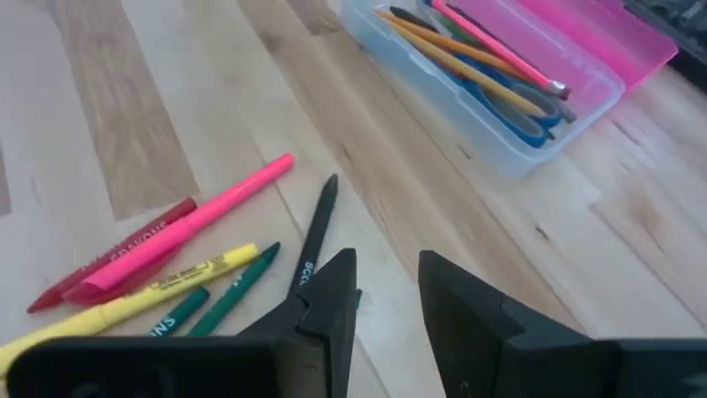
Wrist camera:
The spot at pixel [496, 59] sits 0.28 m from the camera.
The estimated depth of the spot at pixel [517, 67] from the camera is 0.28 m.
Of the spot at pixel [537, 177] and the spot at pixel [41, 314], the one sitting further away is the spot at pixel [537, 177].
